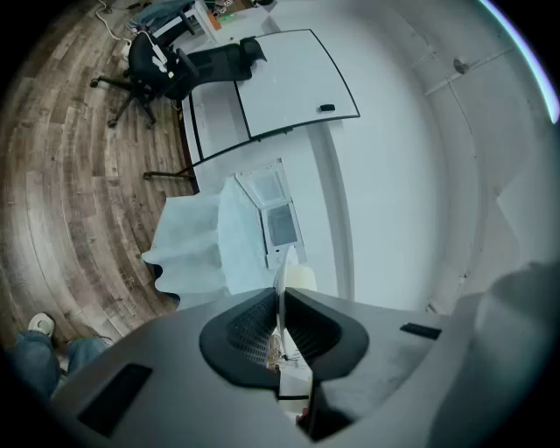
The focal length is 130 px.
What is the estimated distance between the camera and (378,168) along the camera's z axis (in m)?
1.010

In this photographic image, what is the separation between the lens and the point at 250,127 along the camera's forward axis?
2.803 ft

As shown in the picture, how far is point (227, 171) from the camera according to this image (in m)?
1.234

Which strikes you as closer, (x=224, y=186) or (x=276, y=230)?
(x=224, y=186)

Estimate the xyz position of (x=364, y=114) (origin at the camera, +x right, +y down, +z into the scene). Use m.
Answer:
(0.787, -1.027, 0.895)

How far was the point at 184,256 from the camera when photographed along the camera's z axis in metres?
0.398

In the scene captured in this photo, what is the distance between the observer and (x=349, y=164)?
3.364ft

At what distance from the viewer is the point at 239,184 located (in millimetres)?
701

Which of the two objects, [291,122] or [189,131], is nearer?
[291,122]

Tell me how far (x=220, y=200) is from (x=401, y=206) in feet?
5.197

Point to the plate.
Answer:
(283, 278)

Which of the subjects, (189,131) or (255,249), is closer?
(255,249)

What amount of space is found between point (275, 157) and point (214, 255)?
109.7 centimetres

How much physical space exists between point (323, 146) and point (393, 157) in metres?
0.710

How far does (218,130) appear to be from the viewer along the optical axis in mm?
1133

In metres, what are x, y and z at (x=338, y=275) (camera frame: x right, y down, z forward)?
(0.696, 0.616, 1.452)

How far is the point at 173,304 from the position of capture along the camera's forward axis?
2.470ft

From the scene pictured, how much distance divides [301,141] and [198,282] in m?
1.326
